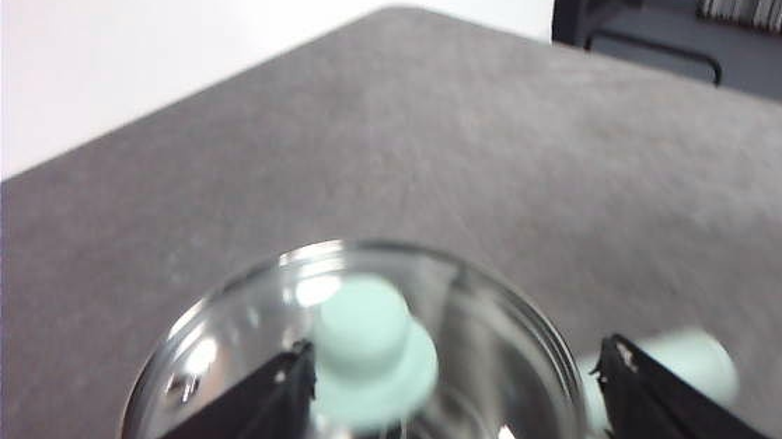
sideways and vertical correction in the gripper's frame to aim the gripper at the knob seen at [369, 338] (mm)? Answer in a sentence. Aligning the claw with the knob seen at [369, 338] in the gripper frame takes 30 millimeters to the left and 41 millimeters down.
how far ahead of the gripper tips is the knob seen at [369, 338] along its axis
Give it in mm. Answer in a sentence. The approach-axis offset between the TCP and the knob seen at [369, 338] is 71 millimeters.
